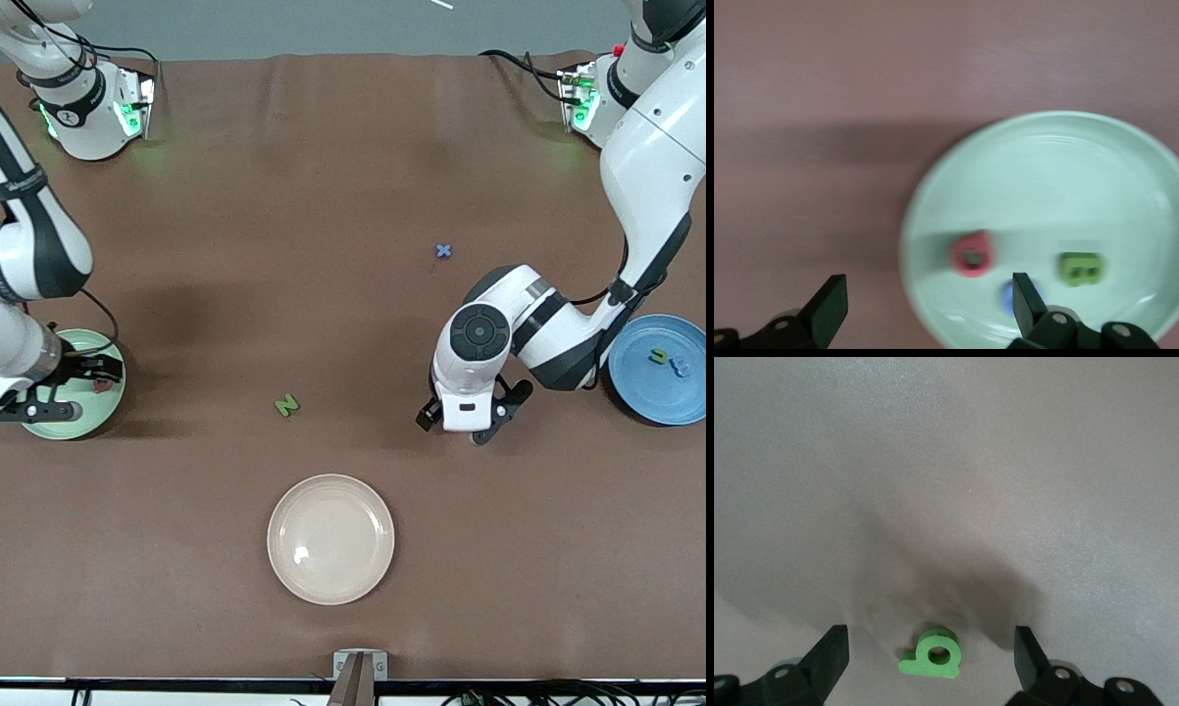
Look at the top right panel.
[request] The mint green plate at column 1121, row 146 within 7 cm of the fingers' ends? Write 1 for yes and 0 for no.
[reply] 0
